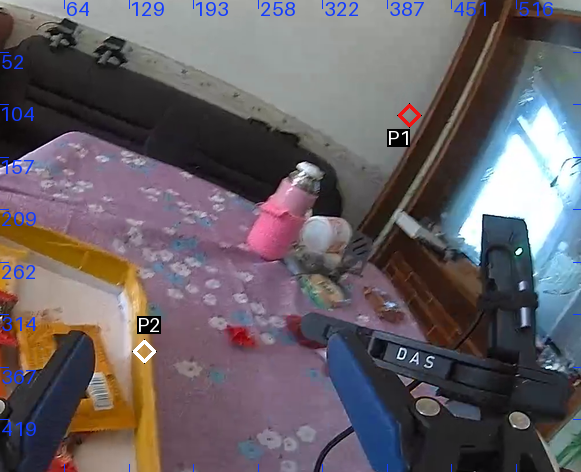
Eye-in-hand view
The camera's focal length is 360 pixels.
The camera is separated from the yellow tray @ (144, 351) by 27 cm.
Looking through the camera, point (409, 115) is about 206 cm away.
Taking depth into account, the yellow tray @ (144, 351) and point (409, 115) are 218 cm apart.
